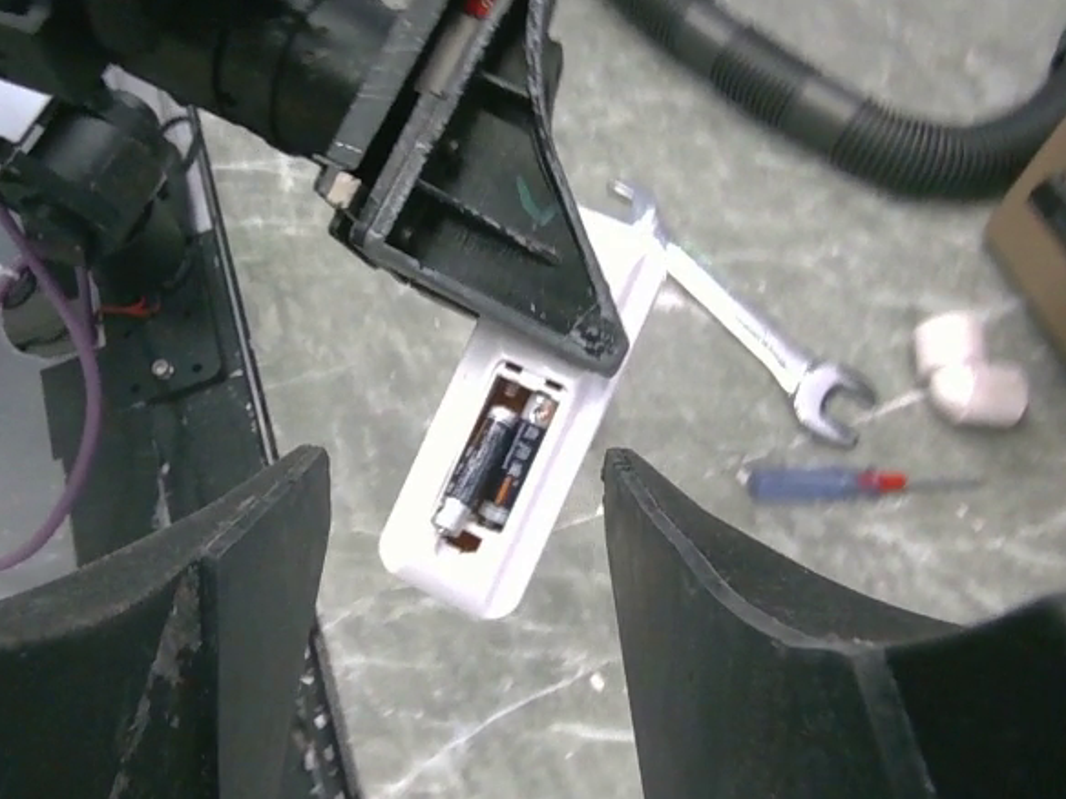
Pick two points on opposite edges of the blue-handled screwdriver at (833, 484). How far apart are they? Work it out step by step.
Actual size ~ 13.0 cm
Edge pixels: (745, 483), (971, 488)
Size in pixels = sqrt((971 - 745)**2 + (488 - 483)**2) = 226 px
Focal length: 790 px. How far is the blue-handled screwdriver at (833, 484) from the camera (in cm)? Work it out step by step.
Distance from the camera = focal length * actual size / size in pixels = 790 * 13.0 / 226 = 45.4 cm
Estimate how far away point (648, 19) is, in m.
0.574
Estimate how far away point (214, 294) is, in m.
0.523
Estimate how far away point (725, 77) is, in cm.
54.9
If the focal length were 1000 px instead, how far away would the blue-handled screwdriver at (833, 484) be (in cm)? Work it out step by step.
Distance from the camera = focal length * actual size / size in pixels = 1000 * 13.0 / 226 = 57.5 cm
